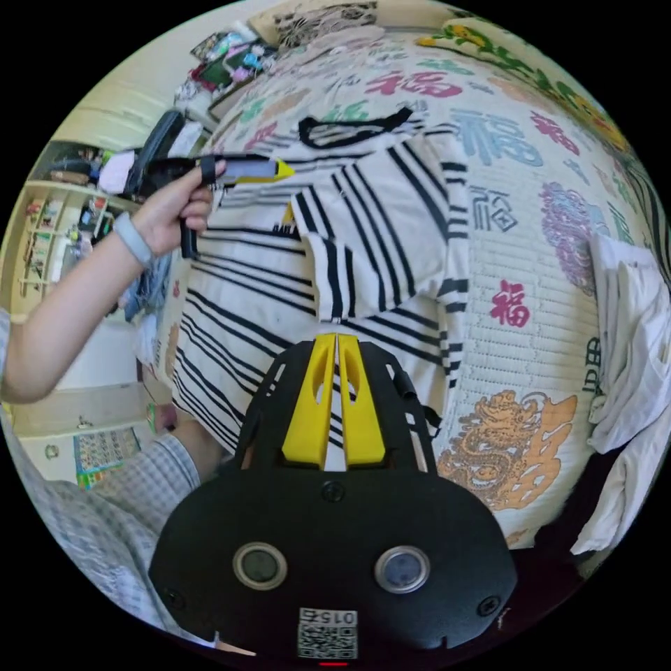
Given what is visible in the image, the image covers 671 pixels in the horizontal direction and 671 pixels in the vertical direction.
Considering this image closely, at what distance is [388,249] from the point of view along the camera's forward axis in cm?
19.3

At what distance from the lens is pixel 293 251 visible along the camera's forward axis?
0.24m

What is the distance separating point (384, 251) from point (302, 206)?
0.454 feet

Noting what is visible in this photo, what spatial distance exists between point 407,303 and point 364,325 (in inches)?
1.97

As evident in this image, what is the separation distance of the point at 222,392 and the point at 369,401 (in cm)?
30.2

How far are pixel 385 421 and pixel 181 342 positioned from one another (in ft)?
1.57

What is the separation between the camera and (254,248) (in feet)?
0.91

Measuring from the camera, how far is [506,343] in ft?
0.48

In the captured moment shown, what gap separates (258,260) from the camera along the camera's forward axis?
0.890 ft

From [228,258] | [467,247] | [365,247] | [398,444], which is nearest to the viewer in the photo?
[398,444]

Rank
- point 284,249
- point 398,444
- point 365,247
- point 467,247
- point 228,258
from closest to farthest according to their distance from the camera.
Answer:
point 398,444 → point 467,247 → point 365,247 → point 284,249 → point 228,258

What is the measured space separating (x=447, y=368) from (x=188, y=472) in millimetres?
556

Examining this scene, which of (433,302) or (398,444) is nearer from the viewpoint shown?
(398,444)

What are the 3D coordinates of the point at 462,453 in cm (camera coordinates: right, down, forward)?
(13.4, 11.8, 16.0)

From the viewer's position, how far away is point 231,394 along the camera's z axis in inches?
11.14

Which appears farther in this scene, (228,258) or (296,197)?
(228,258)

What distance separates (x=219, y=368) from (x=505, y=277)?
0.41 meters

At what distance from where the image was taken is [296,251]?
0.24 m

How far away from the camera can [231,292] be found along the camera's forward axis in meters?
0.29

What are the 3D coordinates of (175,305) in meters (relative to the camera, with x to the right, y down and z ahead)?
(-0.411, -0.089, 0.408)

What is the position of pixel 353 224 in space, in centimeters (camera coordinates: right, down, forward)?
(2.3, -13.6, 20.9)

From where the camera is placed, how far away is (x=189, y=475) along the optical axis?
32.1 centimetres

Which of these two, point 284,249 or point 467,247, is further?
point 284,249
